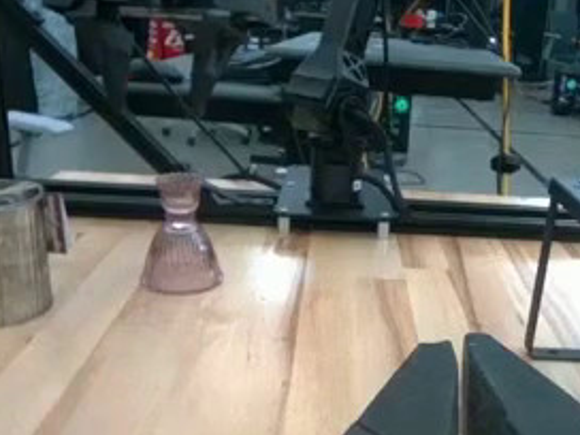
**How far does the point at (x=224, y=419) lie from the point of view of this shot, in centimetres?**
41.7 cm.

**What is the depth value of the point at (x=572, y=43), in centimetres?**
399.9 cm.

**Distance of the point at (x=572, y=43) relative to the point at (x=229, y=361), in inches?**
161.1 in.

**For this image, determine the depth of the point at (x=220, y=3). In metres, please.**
0.541 m.

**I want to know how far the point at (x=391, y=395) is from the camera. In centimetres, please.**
8.0 cm.

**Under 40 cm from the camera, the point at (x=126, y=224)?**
No.

